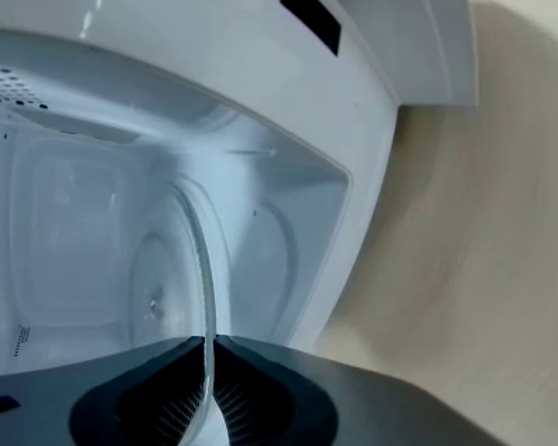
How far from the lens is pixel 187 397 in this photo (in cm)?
7.7

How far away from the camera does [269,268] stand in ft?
0.331

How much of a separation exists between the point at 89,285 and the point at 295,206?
29.9 centimetres

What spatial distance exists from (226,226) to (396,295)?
10.2cm

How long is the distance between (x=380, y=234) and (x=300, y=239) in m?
0.051

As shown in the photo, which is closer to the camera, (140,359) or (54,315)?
(140,359)

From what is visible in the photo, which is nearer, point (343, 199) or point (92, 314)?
point (343, 199)

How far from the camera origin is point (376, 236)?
11.5 cm

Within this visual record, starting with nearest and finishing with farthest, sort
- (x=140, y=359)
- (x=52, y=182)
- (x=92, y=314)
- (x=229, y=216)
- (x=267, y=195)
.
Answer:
(x=140, y=359)
(x=267, y=195)
(x=229, y=216)
(x=52, y=182)
(x=92, y=314)

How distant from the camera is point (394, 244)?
109mm

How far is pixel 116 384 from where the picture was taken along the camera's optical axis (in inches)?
1.78

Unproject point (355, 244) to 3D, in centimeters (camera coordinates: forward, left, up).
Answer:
(9.5, -3.3, -0.9)

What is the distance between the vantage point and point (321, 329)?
0.104 meters

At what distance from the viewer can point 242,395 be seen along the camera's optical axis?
7.8 centimetres

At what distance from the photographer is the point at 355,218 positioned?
3.42 inches

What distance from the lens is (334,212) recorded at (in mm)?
81

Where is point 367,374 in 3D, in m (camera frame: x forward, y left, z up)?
(0.074, -0.038, -0.057)

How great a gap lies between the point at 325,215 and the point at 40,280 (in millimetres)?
327

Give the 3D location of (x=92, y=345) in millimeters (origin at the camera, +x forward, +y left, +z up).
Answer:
(201, 257, -182)

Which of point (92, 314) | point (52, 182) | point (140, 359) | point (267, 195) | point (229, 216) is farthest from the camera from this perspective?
point (92, 314)

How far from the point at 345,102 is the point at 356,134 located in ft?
0.041

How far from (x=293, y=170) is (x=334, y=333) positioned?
0.310 feet
